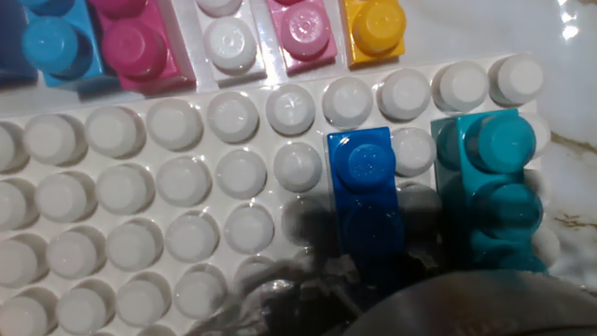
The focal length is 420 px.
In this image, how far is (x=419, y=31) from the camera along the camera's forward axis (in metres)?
0.261

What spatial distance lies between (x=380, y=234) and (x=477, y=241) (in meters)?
0.053

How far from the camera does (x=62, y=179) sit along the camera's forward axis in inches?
8.82

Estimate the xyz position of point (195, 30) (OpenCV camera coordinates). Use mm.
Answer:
(-65, -84, 254)

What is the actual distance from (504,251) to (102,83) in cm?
23.0

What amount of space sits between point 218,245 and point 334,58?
128mm

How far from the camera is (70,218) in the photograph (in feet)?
0.738

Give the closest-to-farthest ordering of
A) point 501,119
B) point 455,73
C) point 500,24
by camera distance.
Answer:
point 501,119
point 455,73
point 500,24

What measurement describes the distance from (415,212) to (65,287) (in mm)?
201

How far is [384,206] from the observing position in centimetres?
19.4

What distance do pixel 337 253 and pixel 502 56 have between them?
14.7 centimetres

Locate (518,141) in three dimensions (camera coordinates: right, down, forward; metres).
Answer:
(0.098, -0.014, 0.194)

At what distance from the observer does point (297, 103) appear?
8.93 inches

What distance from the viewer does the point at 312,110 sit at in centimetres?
22.9

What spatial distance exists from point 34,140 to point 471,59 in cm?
25.3

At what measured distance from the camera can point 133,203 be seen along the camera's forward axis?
0.738 feet

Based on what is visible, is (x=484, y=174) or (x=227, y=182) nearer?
(x=484, y=174)

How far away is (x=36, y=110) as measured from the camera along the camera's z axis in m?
0.255

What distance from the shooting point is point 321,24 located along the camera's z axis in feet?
0.748

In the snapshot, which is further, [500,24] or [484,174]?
[500,24]

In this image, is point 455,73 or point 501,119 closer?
point 501,119

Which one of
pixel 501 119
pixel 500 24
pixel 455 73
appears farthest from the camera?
pixel 500 24

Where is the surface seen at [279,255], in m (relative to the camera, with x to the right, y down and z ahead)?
(-0.014, 0.048, 0.241)
